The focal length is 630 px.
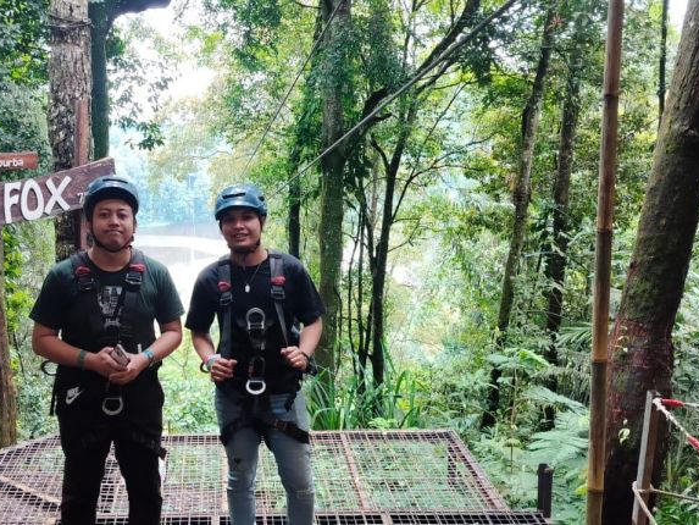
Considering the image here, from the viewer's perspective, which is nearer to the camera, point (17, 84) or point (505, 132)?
point (17, 84)

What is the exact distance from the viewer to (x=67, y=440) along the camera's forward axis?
234 centimetres

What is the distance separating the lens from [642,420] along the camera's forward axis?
337 cm

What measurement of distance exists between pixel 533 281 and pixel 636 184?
4.64 ft

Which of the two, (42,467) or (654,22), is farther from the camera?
(654,22)

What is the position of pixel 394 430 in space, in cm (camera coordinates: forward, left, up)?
(455, -30, -119)

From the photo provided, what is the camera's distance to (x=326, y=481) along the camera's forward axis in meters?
3.73

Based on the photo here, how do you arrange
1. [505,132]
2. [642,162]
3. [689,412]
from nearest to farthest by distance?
[689,412], [642,162], [505,132]

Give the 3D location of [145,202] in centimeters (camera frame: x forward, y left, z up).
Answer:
(1739, 584, 174)

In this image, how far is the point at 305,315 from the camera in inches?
101

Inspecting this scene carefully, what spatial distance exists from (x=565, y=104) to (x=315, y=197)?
3.03 m

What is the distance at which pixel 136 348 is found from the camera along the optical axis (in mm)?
2406

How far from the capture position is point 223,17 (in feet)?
27.2

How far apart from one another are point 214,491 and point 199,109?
11.0m

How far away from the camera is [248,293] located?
250 cm

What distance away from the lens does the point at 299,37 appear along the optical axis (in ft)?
31.9

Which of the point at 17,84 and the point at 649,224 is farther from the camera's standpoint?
the point at 17,84

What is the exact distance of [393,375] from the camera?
5.89 m

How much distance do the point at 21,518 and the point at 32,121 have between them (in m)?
5.13

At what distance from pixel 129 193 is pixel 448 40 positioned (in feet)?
17.7

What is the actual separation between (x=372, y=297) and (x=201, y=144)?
667 centimetres

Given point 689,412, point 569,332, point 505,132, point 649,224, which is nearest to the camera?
point 649,224

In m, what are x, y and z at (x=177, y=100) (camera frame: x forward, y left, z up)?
(14.07, 3.96, 3.73)
